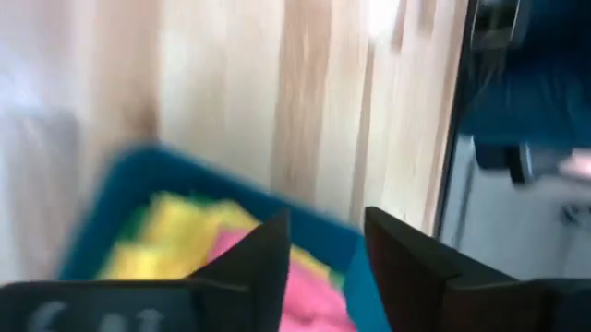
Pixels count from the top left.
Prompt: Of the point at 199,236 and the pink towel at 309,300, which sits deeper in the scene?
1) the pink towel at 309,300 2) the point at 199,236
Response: 1

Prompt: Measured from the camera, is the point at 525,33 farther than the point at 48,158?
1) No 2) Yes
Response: 2

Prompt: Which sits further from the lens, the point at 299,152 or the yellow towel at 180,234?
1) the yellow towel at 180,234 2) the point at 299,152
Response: 2

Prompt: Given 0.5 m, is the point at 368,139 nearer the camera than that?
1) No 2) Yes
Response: 2

